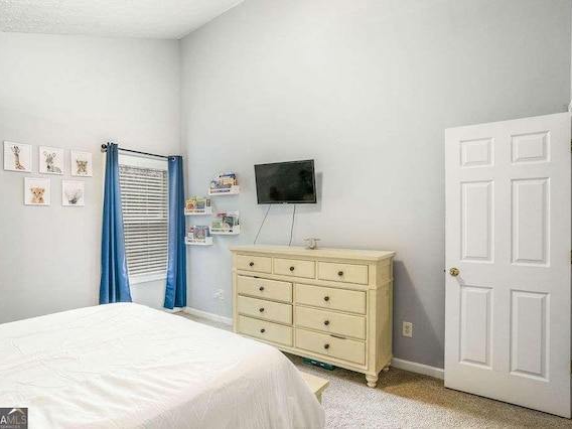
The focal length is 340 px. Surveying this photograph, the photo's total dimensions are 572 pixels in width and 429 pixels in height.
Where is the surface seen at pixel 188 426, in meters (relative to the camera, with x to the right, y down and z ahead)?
(-0.33, 0.72, 1.15)

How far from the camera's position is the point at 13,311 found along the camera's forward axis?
316 cm

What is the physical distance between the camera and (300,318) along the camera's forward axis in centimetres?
296

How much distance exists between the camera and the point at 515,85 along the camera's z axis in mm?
2463

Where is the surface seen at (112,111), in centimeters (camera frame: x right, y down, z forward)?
(-203, -121, 395)

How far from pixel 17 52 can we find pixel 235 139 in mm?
2220

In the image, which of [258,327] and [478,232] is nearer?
[478,232]

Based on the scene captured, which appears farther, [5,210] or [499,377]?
[5,210]

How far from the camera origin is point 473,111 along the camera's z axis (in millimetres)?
2613

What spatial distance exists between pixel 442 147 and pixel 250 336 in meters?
2.46

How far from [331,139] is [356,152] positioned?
308mm

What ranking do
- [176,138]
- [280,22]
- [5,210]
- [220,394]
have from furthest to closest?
[176,138] → [280,22] → [5,210] → [220,394]

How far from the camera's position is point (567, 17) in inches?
89.8

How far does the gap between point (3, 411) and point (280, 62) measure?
3.58 metres

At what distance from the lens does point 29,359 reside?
1500 millimetres

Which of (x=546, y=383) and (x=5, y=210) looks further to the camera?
(x=5, y=210)

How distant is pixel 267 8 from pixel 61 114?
250 centimetres

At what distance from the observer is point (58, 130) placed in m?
3.49

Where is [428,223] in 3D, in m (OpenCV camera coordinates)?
(1.19, 0.07, 2.81)

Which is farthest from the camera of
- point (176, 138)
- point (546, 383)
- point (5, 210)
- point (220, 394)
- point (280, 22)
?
point (176, 138)

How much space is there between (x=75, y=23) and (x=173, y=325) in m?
3.20

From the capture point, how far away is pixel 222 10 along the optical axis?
4156mm

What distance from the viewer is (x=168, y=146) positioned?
4563mm
